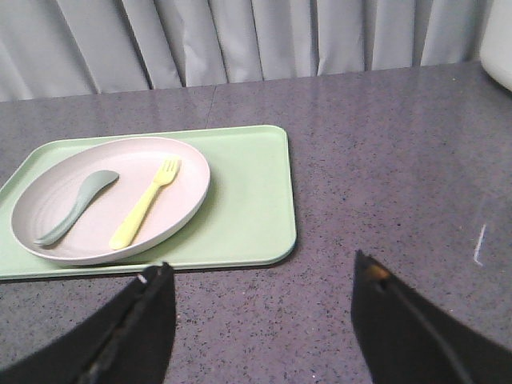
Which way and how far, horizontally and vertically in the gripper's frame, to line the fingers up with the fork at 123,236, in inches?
left: 5.8 inches and down: 5.3 inches

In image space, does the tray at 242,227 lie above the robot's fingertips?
yes

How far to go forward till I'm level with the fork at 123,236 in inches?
11.1 inches

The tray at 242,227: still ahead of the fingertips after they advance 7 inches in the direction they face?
yes

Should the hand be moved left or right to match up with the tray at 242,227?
left

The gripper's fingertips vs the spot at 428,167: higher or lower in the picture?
lower

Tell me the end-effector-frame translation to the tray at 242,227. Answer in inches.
left: 0.7 inches, down: 4.9 inches and forward: 11.3 inches

